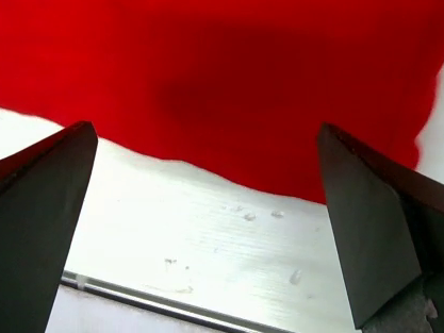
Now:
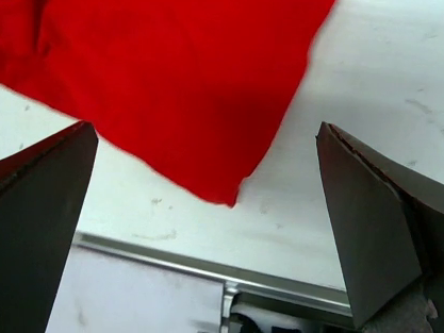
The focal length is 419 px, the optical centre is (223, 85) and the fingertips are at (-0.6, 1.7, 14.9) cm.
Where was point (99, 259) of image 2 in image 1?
[109, 305]
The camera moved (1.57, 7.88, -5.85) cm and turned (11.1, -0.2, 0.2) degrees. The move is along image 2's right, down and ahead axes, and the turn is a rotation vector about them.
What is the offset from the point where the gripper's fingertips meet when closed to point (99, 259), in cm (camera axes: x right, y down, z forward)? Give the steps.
Match in image 1: (109, 305)
Lens distortion: small
Corrected for the turn = (109, 305) rotated by (-11.1, 0.2, -0.2) degrees = (96, 422)
Shift in y = 422 - 259 = 163 px
Pixels from centre = 422 - 85 = 337 px
Depth = (focal length * move down - pixels from centre * move ahead) / shift = (419 * 7.88 - 337 * (-5.85)) / 163 = (3301.72 - (-1971.45)) / 163 = 5273.17 / 163 = 32.4 cm
Right of the camera: about -9.7 cm
Down from the camera: about 13.6 cm
From the fingertips = (right, down, depth) - fingertips = (-9.7, 13.6, 32.4) - (-0.6, 1.7, 14.9) = (-9.1, 11.9, 17.5) cm
Between the fingers? no
